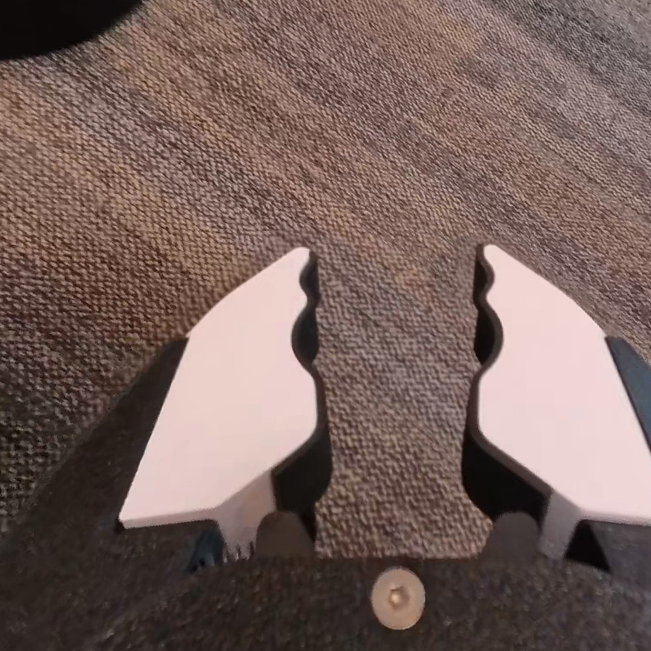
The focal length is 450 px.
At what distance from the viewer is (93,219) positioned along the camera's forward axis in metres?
0.495

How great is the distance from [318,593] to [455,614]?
1.5 cm

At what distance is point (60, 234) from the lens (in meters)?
0.488

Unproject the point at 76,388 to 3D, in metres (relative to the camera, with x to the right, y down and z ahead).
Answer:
(-0.209, 0.048, 0.451)

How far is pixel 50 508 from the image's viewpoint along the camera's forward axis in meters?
0.073

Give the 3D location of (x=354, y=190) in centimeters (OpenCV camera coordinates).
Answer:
(4.2, -16.7, 52.9)

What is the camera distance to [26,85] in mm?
532

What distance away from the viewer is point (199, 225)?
50.2 cm

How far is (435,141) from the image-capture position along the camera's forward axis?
21.98 inches

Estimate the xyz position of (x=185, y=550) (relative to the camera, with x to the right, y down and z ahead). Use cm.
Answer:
(-1.6, 2.7, 6.5)

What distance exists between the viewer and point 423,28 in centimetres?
61.3

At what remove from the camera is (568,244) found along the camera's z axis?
20.94 inches

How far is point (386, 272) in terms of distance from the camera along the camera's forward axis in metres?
0.503

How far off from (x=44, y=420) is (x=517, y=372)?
45.4 cm
